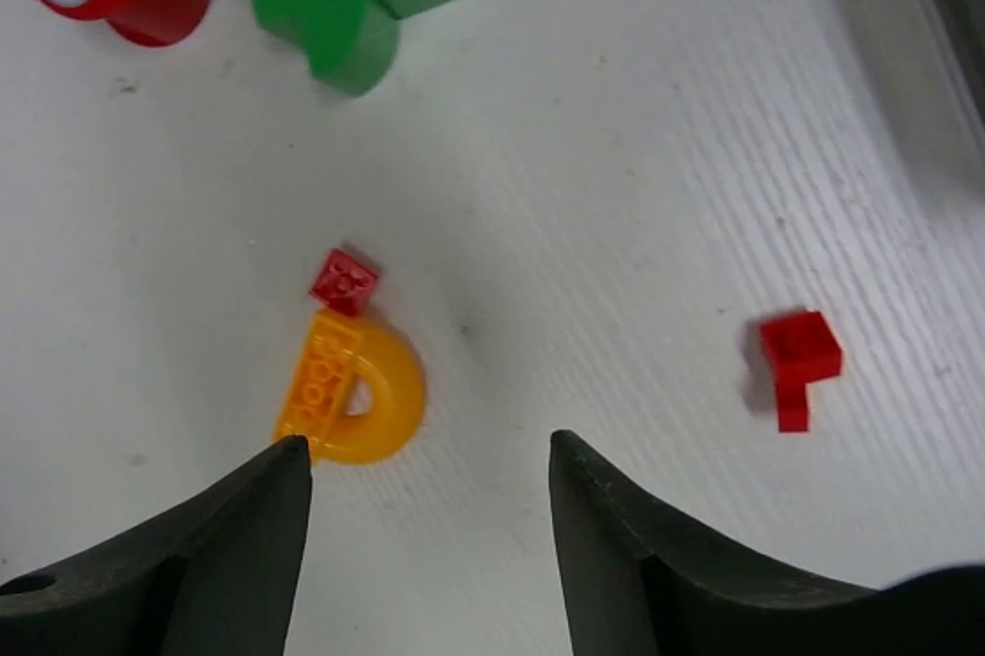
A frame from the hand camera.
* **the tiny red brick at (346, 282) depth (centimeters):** 21
